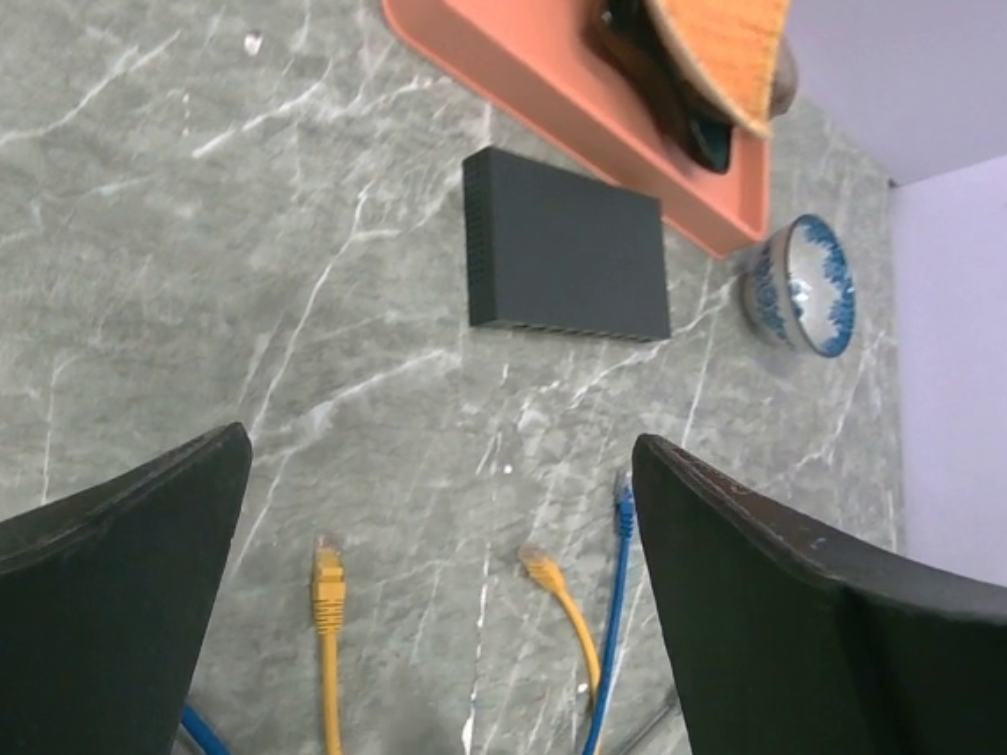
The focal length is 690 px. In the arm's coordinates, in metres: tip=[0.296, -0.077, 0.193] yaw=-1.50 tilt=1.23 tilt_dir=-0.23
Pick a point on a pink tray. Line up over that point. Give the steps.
Pink tray: pixel (495, 6)
Spot straight below the gripper: (176, 478)
Gap right in the image ≈ 0.147 m
Gap up in the image ≈ 0.291 m
Image right, in the arm's axes = (cos(yaw), sin(yaw)) = (cos(-1.50), sin(-1.50)) = (0.071, -0.997)
Image up, in the arm's axes = (-sin(yaw), cos(yaw)) = (0.997, 0.071)
Move = gap right × image right + gap up × image up = 0.147 × (0.071, -0.997) + 0.291 × (0.997, 0.071) = (0.301, -0.126) m
Target = tip + move = (0.296, -0.077) + (0.301, -0.126) = (0.597, -0.203) m
Length of the move = √(0.301² + (-0.126)²) = 0.326 m
Lined up already (within 0.02 m)? 0.326 ≥ 0.02, so no
